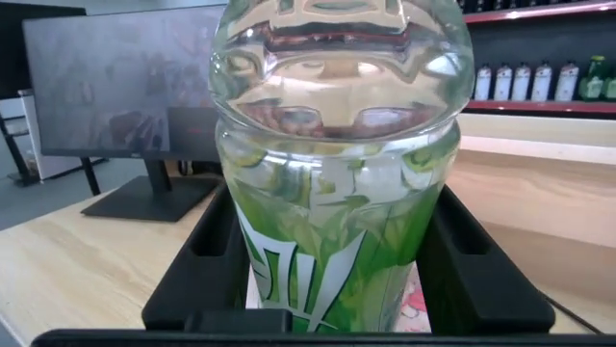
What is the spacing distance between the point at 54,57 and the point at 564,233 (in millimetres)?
937

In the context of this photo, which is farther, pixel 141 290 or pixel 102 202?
pixel 102 202

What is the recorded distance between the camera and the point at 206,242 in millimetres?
90

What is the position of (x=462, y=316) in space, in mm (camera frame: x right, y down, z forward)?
(35, 33, 72)

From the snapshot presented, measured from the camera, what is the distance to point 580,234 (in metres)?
0.45

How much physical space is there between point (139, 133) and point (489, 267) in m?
0.66

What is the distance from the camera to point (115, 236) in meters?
0.57

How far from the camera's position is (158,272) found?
18.51 inches

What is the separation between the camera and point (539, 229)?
0.48 meters

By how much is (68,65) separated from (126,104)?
14.0 centimetres

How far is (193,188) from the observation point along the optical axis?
0.71 m

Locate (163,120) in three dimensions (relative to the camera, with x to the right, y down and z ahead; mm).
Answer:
(-274, -103, 600)

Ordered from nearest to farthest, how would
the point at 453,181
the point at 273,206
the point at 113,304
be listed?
the point at 273,206
the point at 113,304
the point at 453,181

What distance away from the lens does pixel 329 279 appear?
85 mm

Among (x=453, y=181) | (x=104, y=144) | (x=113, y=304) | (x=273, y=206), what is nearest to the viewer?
(x=273, y=206)

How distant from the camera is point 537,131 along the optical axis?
0.41 meters

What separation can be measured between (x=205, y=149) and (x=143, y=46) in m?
0.22

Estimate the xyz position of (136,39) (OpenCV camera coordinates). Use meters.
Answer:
(-0.315, -0.248, 0.578)

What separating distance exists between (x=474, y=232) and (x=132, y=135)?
2.186ft

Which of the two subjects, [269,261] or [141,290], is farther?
[141,290]

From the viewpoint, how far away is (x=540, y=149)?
1.171 feet

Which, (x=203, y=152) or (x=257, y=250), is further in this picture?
(x=203, y=152)

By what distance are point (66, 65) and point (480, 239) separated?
77.3 centimetres
